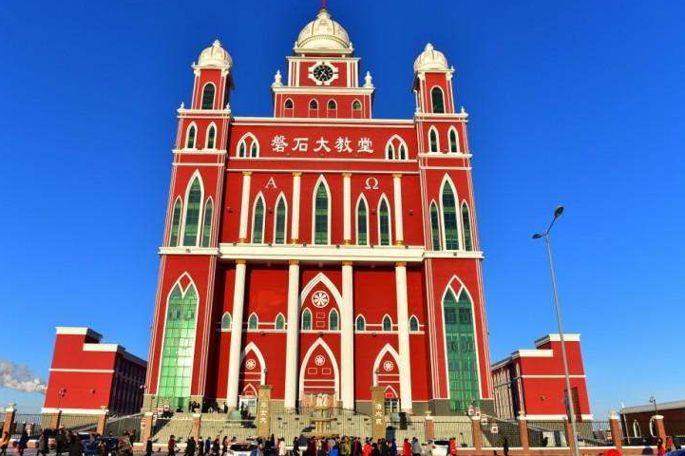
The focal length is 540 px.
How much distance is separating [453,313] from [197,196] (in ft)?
73.1

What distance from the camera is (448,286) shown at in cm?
4123

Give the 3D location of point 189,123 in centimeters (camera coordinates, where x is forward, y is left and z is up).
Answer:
(4575, 1314, 894)

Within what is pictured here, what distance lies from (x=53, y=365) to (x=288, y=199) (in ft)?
75.0

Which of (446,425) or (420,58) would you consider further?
(420,58)

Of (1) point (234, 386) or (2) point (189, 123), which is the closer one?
(1) point (234, 386)

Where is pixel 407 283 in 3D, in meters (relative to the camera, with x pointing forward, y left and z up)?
(43.44, -5.22, -4.50)

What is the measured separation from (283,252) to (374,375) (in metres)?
11.7

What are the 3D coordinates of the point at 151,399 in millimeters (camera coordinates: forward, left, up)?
(36764, 13267, -11910)

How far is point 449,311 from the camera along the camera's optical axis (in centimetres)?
4062

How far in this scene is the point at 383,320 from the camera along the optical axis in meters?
42.3

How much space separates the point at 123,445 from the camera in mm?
21796

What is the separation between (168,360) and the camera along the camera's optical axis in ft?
125

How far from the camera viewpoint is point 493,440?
33422 mm

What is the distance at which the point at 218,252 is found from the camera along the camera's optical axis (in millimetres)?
41263

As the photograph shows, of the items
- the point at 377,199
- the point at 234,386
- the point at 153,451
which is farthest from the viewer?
the point at 377,199

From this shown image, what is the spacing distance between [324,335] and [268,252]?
7.88 m

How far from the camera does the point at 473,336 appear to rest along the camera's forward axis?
132 ft

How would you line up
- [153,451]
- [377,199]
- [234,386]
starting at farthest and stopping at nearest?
[377,199] → [234,386] → [153,451]

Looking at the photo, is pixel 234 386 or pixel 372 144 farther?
pixel 372 144

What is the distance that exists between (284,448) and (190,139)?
28128 mm

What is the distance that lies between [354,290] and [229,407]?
43.1ft

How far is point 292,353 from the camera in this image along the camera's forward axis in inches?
1552
